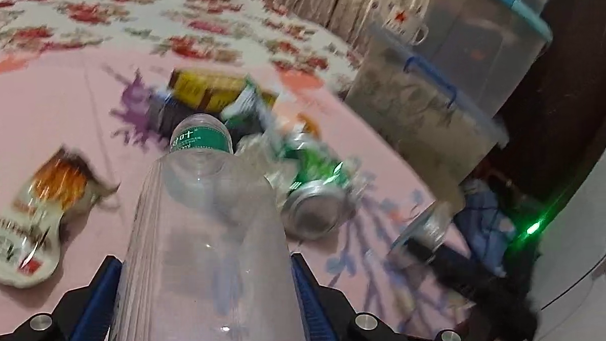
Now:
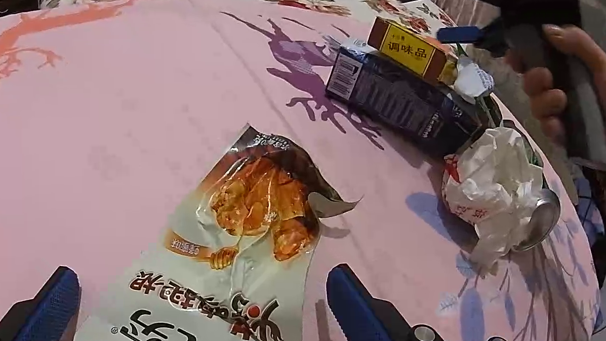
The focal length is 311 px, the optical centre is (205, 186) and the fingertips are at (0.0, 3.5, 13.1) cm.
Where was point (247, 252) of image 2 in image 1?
[43, 208]
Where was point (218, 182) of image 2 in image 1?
[40, 174]
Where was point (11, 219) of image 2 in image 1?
out of view
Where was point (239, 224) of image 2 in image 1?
[45, 195]
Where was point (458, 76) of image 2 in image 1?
[228, 104]
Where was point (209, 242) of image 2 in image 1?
[31, 203]
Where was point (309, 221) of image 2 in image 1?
[85, 195]
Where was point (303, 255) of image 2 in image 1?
[77, 213]
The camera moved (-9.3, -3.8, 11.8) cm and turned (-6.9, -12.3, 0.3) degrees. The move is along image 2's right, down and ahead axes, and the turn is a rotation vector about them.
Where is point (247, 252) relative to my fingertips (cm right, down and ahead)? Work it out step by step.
Match in image 1: (43, 208)
Lens distortion: too large to triangulate
Estimated depth ≈ 12.8 cm
Right of the camera = (x - centre x) × depth / focal length = (247 - 205) × 12.8 / 311 = 1.7 cm
Down from the camera = (y - centre y) × depth / focal length = (252 - 186) × 12.8 / 311 = 2.7 cm
Offset = (right, down, depth) - fingertips = (1.7, 2.7, 12.8) - (0.0, 3.5, 13.1) = (1.7, -0.8, -0.3) cm
Would closing now pinch that exact spot? yes
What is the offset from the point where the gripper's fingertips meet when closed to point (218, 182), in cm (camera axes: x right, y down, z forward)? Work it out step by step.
Match in image 1: (40, 174)
Lens distortion: too large to triangulate
Estimated depth ≈ 14.2 cm
Right of the camera = (x - centre x) × depth / focal length = (218 - 205) × 14.2 / 311 = 0.6 cm
Down from the camera = (y - centre y) × depth / focal length = (182 - 186) × 14.2 / 311 = -0.2 cm
Offset = (right, down, depth) - fingertips = (0.6, -0.2, 14.2) - (0.0, 3.5, 13.1) = (0.6, -3.7, 1.1) cm
Would closing now pinch that exact spot? no
